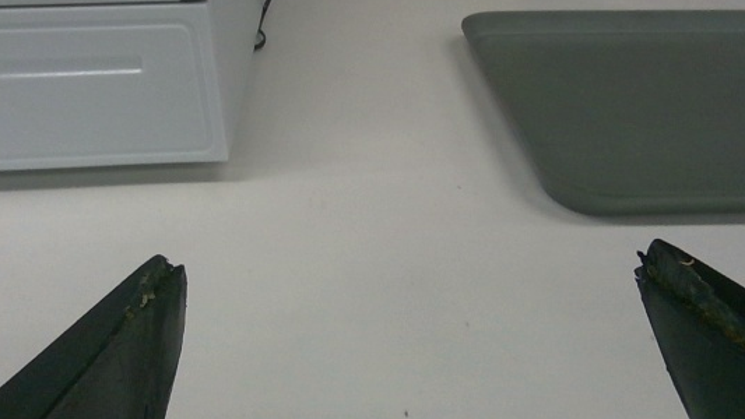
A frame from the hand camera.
Prompt: How far forward, along the gripper's axis, is the white cash register box seen at (52, 52) from the tips of the jaws in meters? Reply in plain English.
Response: About 0.154 m, forward only.

Prompt: L/R offset to the white cash register box seen at (52, 52) from the tips in meters? Reply in plain English.
Response: Maybe 0.138 m left.

